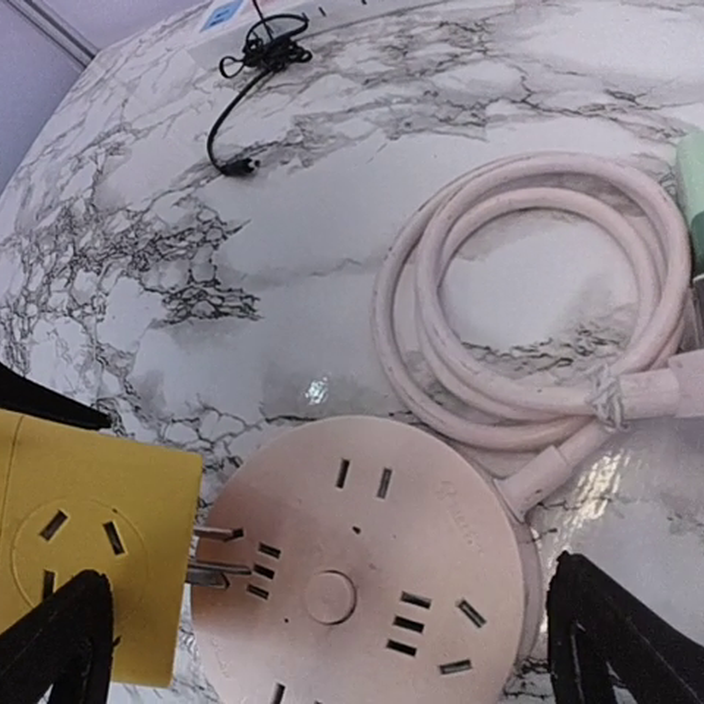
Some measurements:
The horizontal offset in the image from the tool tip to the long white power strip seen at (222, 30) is 6.7 centimetres left.
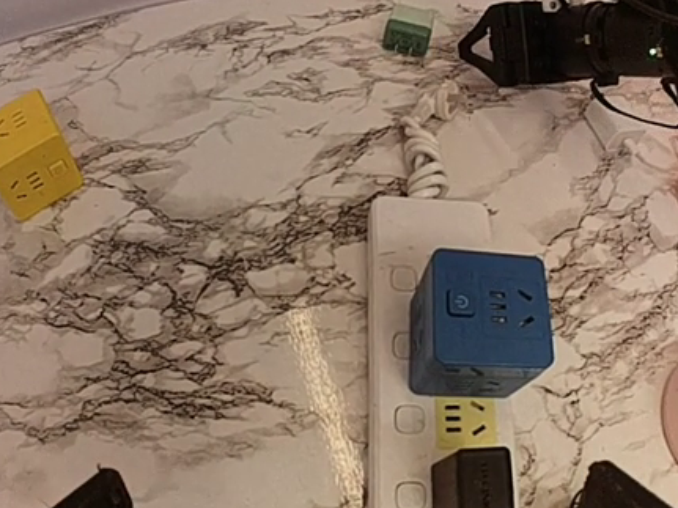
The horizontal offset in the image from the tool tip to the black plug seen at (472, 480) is 5.2 centimetres right.
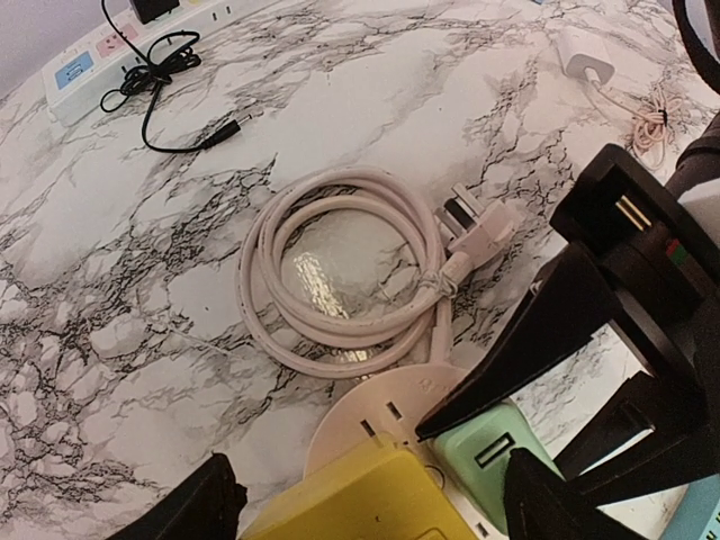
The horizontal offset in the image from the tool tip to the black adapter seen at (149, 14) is 17.7 centimetres left.
